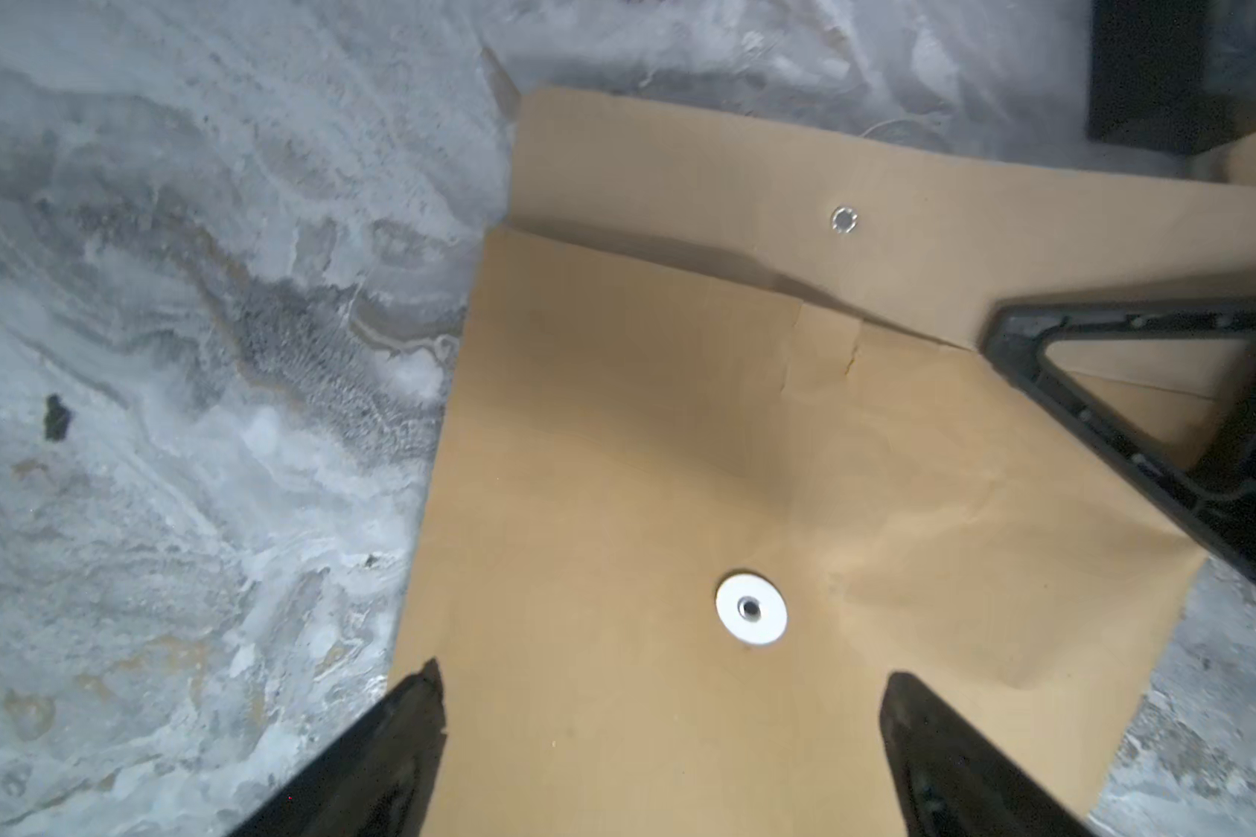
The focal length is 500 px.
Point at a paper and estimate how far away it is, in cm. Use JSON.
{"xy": [690, 429], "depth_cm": 16.8}
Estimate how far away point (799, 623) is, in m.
0.17
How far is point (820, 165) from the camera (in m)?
0.16
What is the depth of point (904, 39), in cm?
21.4
